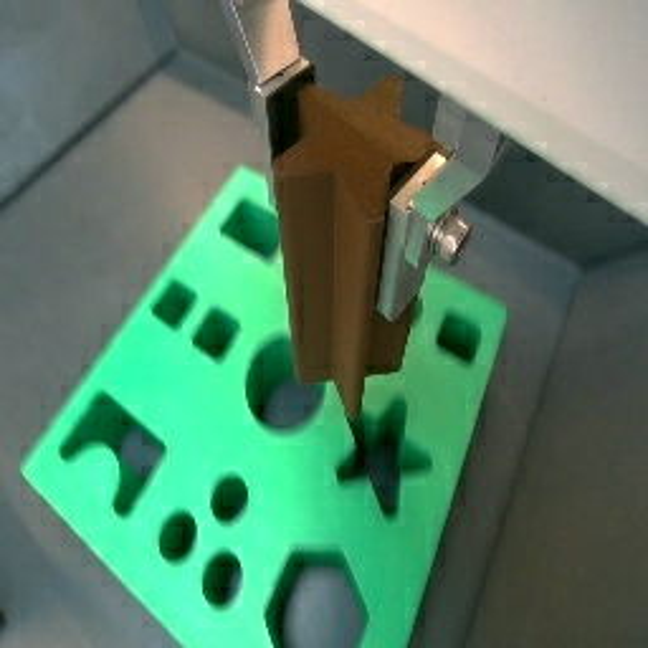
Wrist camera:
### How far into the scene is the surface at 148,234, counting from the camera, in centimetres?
Looks like 38.0 centimetres.

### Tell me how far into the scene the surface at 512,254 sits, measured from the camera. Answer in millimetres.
The camera is 348 millimetres from the surface at 512,254.

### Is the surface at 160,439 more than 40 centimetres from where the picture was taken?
No.

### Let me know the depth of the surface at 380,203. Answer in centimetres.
That's 10.8 centimetres.

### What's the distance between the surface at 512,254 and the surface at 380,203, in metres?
approx 0.287 metres

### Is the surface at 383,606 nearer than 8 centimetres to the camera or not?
No.

